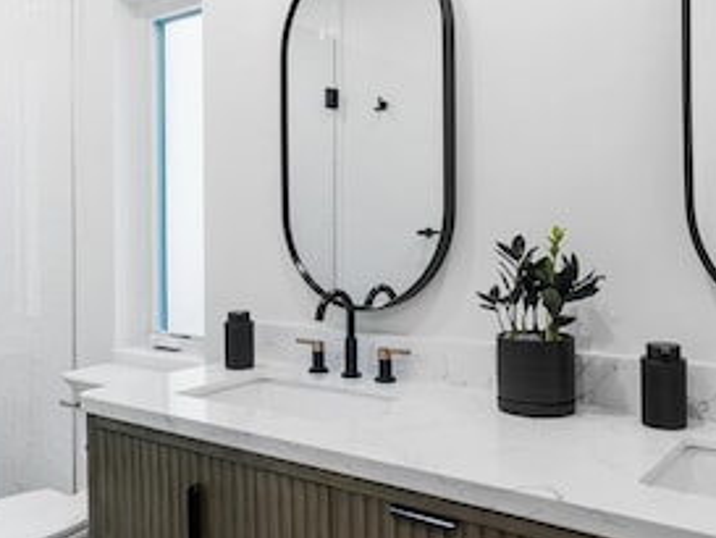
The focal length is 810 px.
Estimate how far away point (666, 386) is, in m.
1.486
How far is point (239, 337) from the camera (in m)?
2.172
